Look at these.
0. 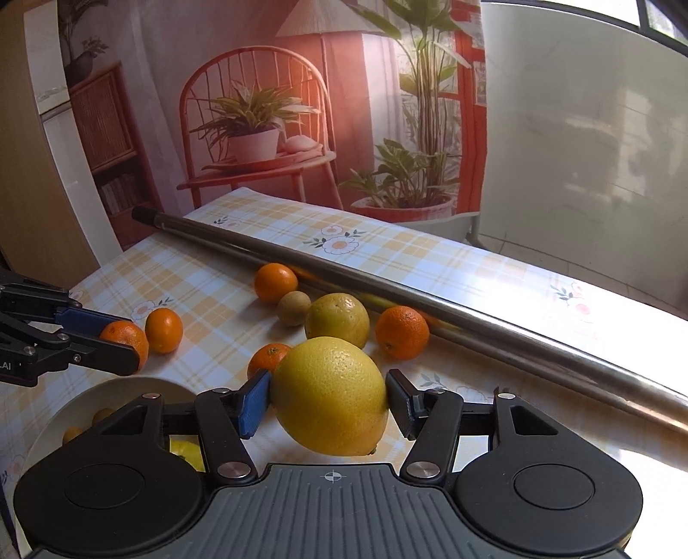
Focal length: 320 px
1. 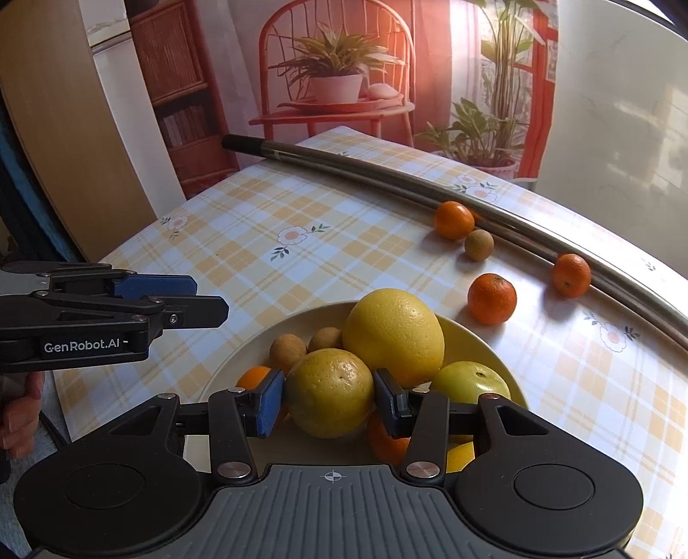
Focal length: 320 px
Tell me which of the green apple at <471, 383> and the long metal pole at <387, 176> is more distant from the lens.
The more distant is the long metal pole.
